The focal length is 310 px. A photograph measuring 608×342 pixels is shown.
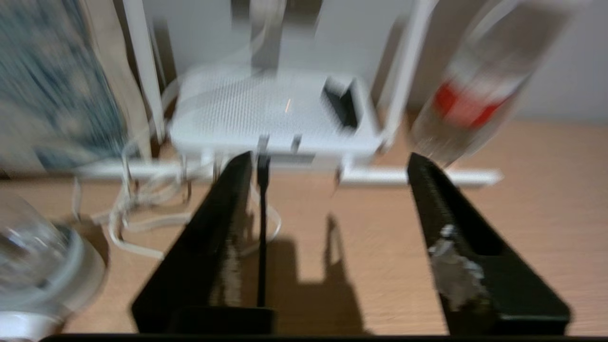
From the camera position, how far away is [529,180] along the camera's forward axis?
1.155ft

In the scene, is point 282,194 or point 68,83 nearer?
point 68,83

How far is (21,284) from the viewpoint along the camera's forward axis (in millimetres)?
185

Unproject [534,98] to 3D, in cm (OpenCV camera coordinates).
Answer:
(30.8, -10.5, 41.3)

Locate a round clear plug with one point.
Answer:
(33, 265)

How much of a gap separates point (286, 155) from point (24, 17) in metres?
0.208

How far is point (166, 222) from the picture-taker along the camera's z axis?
0.926 feet

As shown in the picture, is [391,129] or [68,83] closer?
[68,83]

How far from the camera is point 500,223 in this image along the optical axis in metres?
0.307

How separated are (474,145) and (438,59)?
11.6 cm

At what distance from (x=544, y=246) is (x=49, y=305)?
40.3 centimetres

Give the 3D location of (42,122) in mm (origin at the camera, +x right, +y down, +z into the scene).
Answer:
(-188, -39, 220)

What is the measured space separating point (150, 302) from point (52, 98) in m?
0.232

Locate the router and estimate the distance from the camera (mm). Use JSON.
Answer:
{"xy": [275, 113], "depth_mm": 336}

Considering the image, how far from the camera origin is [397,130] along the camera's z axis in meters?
0.383

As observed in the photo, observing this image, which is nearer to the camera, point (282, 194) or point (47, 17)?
point (47, 17)

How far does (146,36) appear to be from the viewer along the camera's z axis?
24.5 centimetres

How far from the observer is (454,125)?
0.982ft

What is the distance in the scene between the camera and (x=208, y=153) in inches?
11.66
